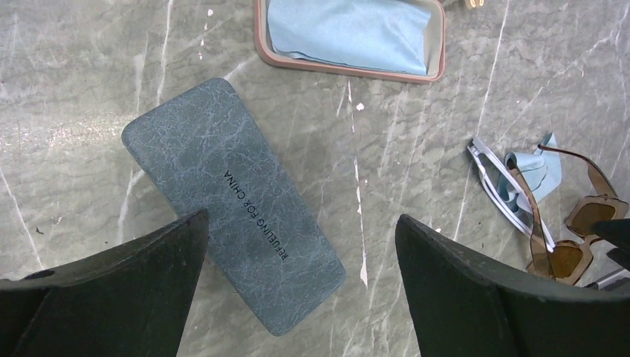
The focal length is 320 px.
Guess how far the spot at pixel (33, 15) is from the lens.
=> Approximately 17.1 cm
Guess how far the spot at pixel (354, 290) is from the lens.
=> Approximately 27.1 cm
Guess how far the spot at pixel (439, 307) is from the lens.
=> Approximately 9.7 cm
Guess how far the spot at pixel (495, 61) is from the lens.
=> Approximately 32.5 cm
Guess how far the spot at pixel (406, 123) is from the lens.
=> Approximately 28.2 cm
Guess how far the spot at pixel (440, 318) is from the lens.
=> Approximately 9.5 cm
